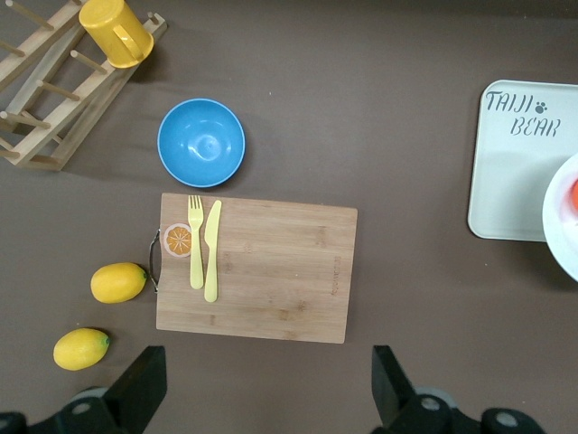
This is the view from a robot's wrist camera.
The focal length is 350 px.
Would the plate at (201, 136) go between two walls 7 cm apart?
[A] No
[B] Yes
A

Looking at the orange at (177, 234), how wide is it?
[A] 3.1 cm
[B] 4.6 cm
B

